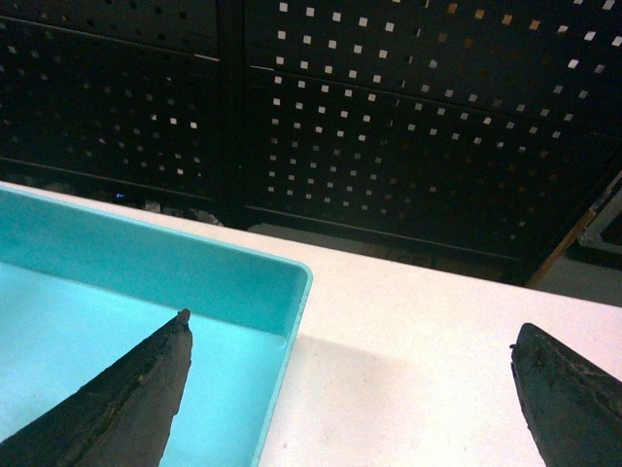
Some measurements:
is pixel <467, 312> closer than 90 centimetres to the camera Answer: Yes.
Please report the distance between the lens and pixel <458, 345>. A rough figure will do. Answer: About 39 centimetres.
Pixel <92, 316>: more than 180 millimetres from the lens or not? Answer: Yes.
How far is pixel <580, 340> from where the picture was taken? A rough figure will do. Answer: About 41 centimetres.
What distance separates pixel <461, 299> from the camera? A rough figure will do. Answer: About 43 centimetres.
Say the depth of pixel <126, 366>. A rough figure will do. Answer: About 8 centimetres.
